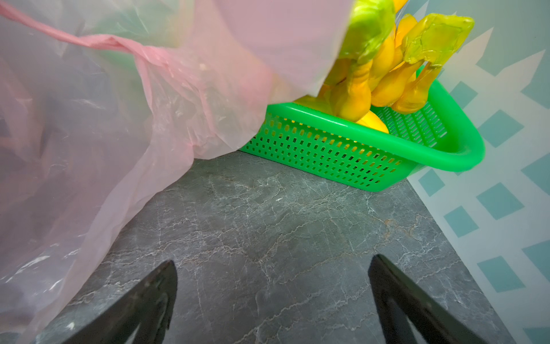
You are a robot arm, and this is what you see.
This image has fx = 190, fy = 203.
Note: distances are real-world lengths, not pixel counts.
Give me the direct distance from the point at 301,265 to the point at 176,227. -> 120 mm
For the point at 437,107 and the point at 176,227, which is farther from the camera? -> the point at 437,107
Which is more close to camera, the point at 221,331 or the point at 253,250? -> the point at 221,331
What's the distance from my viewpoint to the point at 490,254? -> 233 mm
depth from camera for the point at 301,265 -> 179 mm
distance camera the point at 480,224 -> 243 mm
